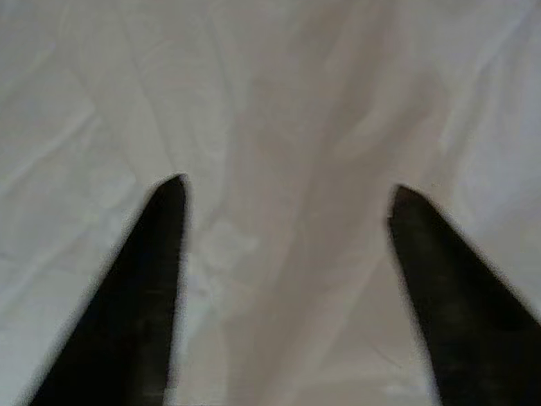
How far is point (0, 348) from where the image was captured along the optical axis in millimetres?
381

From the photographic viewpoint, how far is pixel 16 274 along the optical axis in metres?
0.390

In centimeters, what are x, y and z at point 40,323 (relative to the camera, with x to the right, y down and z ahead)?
(-19.7, 10.3, 37.0)

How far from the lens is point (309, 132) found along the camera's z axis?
0.292m

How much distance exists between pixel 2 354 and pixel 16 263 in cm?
8.0

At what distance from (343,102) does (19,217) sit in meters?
0.310

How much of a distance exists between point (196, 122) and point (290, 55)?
0.258 ft

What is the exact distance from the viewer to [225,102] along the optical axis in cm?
30.4

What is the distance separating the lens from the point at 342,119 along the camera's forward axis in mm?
290

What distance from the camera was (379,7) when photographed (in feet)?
0.943

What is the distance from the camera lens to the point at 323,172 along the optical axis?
287 millimetres

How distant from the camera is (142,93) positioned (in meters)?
0.330

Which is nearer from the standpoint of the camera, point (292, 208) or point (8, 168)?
point (292, 208)

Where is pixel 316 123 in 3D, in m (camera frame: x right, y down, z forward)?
(0.030, -0.051, 0.292)

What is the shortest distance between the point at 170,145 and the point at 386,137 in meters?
0.150

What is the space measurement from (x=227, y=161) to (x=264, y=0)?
0.109 metres

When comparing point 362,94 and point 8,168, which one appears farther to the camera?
point 8,168

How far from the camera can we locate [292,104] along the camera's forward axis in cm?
29.5

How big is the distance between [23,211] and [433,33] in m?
0.367

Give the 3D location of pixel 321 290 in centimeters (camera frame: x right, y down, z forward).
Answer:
(3.1, 5.3, 27.1)
